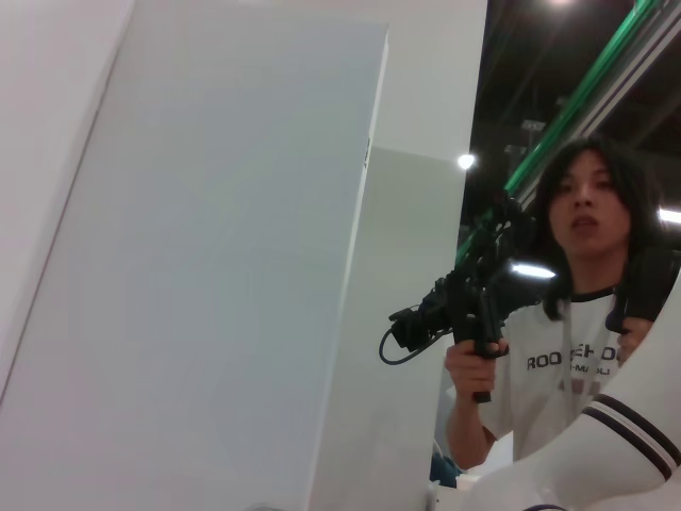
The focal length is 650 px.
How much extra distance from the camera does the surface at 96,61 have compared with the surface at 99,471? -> 0.12 metres
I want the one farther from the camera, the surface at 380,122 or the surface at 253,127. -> The surface at 380,122
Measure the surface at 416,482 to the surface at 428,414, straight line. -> 0.18 metres
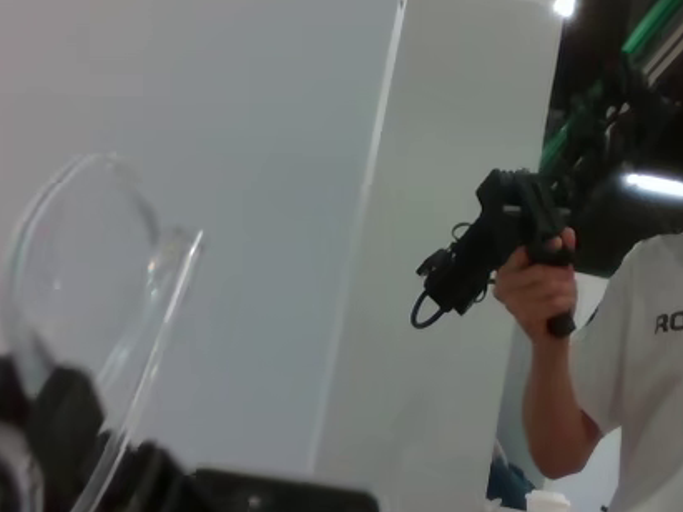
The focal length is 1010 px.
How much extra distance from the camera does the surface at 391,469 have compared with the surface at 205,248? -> 0.91 metres
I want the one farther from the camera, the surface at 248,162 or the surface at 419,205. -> The surface at 419,205
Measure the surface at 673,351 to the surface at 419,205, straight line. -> 0.86 metres
